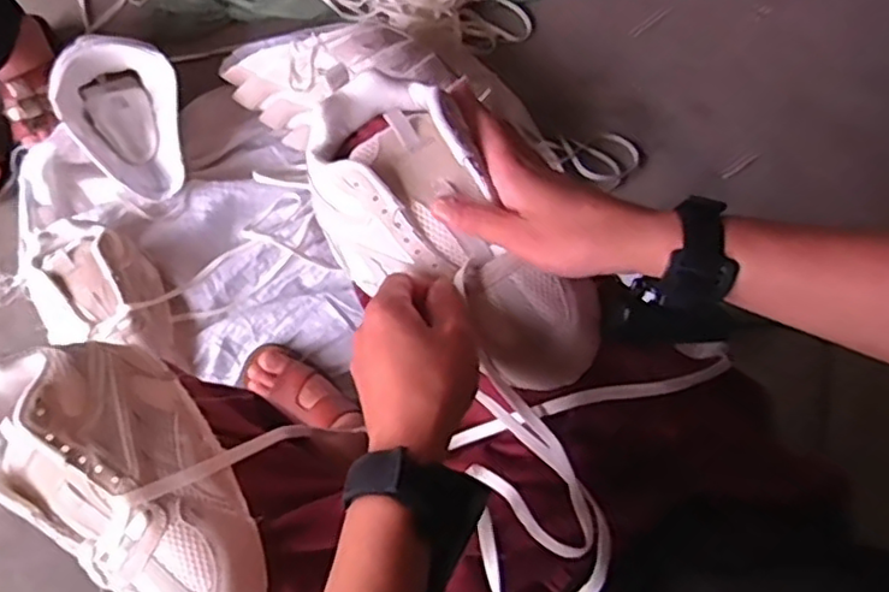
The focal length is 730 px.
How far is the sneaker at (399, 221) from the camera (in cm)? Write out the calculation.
Edges: (329, 96), (555, 390)
Actual size across the view ≈ 25.2 cm
Apparent size = √((555 − 329)² + (390 − 96)²) = 371 px
Depth = focal length × actual size ÷ apparent size = 730 × 25.2 ÷ 371 = 49.6 cm
